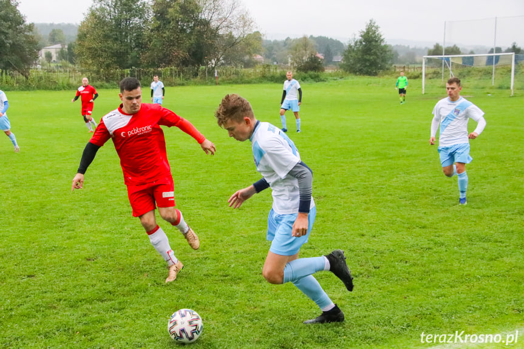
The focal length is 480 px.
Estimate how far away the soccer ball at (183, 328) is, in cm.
397.3
